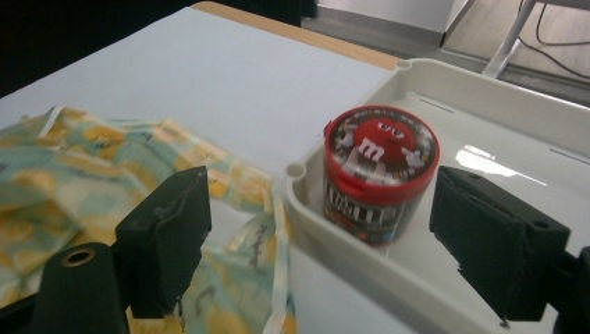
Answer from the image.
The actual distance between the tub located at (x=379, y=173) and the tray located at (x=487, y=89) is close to 18.5 centimeters.
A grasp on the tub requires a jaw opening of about 5.9 centimeters.
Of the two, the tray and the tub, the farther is the tray.
